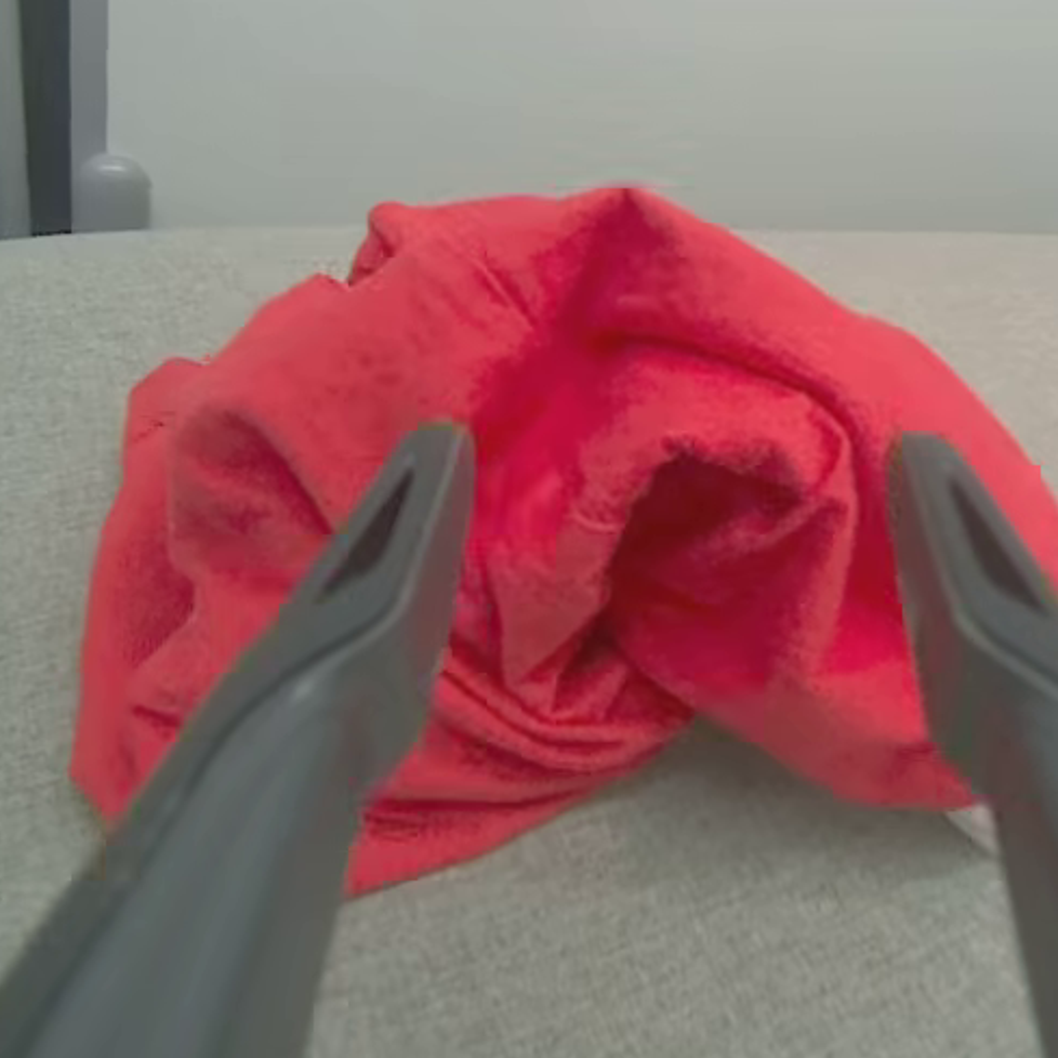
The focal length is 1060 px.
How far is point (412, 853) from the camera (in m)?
0.180
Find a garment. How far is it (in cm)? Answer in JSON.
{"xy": [680, 399], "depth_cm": 16.6}
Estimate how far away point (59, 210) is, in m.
0.612
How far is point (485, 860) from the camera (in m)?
0.186
